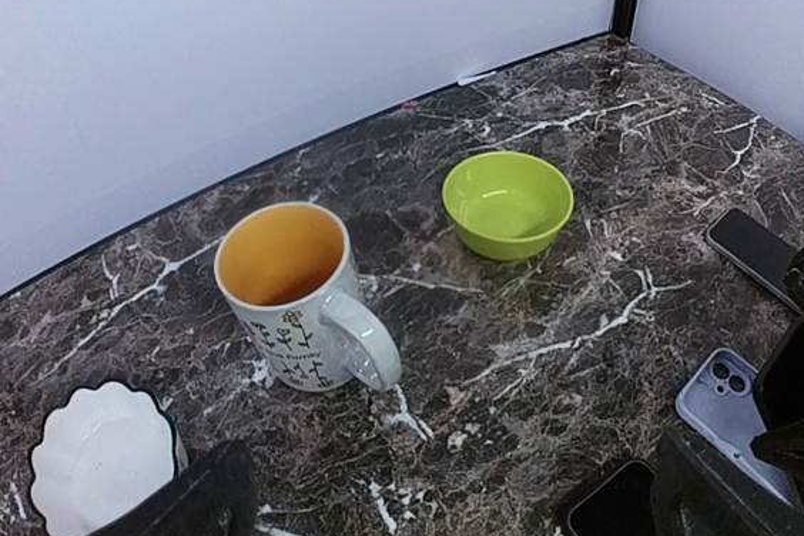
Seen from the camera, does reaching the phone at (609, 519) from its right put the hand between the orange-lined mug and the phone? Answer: no
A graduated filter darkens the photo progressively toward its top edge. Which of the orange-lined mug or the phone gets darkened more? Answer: the orange-lined mug
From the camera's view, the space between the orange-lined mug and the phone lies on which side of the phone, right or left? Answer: left
